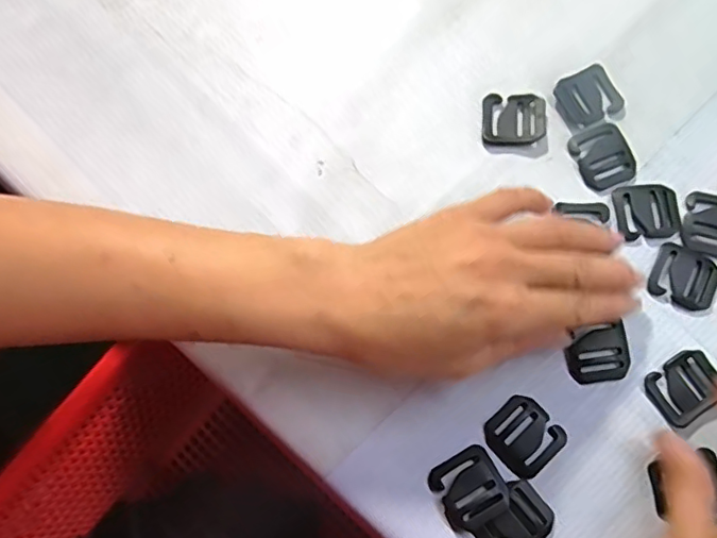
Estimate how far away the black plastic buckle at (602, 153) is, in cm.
32.6
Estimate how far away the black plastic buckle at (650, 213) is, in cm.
31.9
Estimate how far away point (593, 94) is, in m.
0.331
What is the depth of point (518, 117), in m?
0.327
